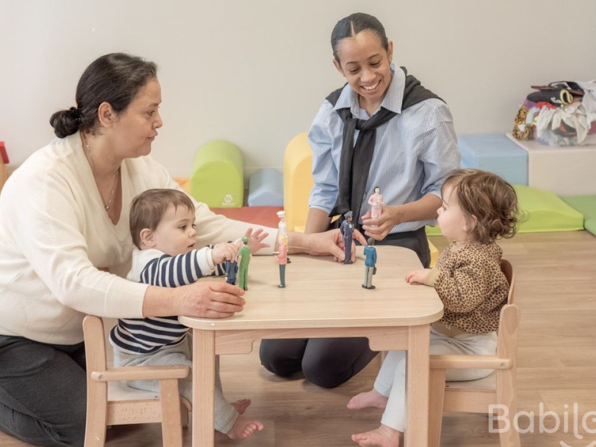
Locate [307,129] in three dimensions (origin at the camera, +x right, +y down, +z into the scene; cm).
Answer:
(6, -56, 508)

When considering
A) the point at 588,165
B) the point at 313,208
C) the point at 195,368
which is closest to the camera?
the point at 195,368

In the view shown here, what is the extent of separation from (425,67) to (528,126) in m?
0.69

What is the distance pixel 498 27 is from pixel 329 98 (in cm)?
241

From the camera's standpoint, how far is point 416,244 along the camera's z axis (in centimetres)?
286

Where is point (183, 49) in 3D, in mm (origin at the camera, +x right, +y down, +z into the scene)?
(-672, -1025, 4981)

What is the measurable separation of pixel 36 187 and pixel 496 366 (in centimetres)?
129

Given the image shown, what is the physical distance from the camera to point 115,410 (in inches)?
88.5

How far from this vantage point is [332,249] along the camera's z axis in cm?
245

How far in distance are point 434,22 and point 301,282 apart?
3.11 metres

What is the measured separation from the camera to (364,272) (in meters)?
2.32

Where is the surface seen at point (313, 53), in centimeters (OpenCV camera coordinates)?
(9, -100, 499)

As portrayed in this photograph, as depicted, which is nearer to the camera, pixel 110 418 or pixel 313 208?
pixel 110 418

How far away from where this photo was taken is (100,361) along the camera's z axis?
218 cm

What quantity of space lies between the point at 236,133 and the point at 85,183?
2790mm

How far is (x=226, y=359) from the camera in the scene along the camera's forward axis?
3.12m

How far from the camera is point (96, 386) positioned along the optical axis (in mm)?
2208

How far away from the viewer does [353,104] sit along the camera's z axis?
2.84 meters

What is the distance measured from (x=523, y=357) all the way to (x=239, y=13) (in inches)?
109

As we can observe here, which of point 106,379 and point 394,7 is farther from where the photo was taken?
point 394,7

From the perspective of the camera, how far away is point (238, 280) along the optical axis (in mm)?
2183

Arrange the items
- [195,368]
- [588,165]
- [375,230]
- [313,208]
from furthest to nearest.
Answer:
1. [588,165]
2. [313,208]
3. [375,230]
4. [195,368]

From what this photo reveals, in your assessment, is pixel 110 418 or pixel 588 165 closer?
pixel 110 418
